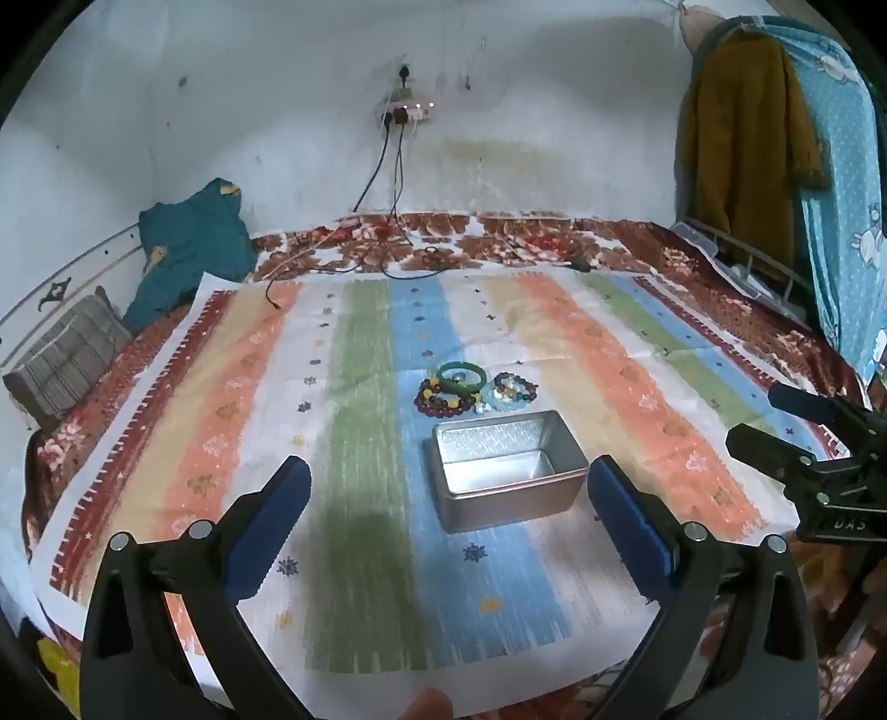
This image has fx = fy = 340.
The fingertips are 0.209 metres off the bed.
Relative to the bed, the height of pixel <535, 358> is 0.000 metres.
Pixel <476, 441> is 0.032 metres above the bed.
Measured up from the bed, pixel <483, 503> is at 0.049 metres.
